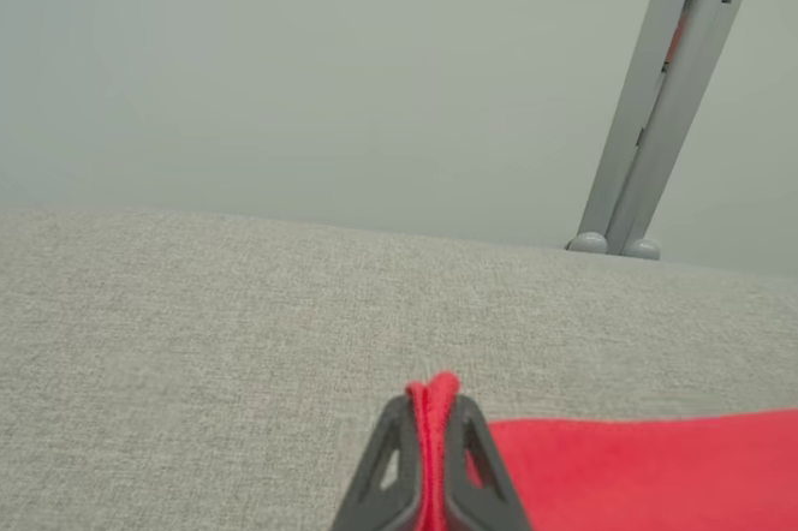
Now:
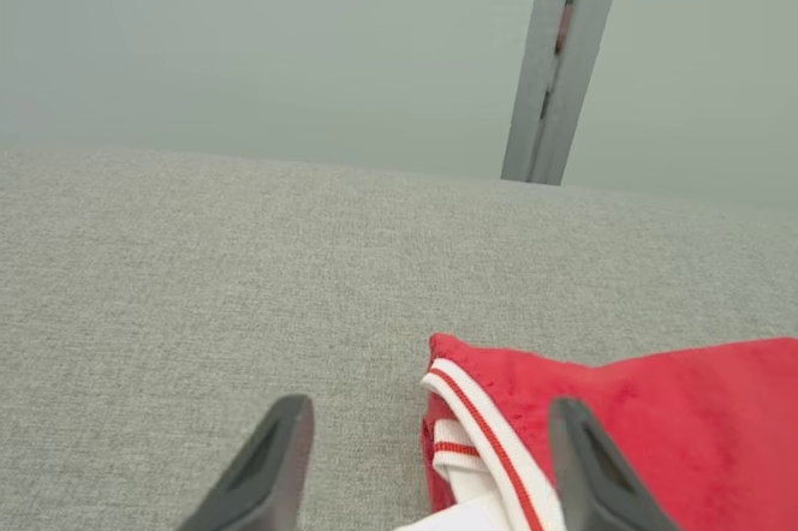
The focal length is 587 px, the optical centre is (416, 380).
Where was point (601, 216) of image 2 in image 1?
[787, 335]
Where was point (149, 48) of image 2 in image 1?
[198, 73]
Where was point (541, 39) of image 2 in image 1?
[645, 71]
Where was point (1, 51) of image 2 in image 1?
[29, 72]
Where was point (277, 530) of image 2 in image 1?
moved
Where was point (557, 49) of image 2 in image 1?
[661, 78]
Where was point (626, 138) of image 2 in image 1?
[731, 184]
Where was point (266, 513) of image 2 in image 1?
moved
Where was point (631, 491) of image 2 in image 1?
on the gripper
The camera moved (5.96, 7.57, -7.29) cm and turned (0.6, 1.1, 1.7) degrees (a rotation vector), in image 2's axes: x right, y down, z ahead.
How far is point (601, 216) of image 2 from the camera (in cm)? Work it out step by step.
Same point in image 1: (787, 335)
Lens distortion: small
With the camera's turn undone = (787, 335) rotated by (-0.6, -1.1, -1.7) degrees = (770, 331)
Parallax in x = 770 - 601 = 169 px
Pixels from centre = 770 - 416 = 354 px
Depth = (focal length × move right - pixels from centre × move ahead) / parallax = (587 × 5.96 - 354 × (-7.29)) / 169 = (3498.52 - (-2580.66)) / 169 = 6079.18 / 169 = 36.0 cm
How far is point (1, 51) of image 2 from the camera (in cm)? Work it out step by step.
Same point in image 1: (29, 72)
Lens distortion: too large to triangulate
Estimated depth ≈ 56.5 cm
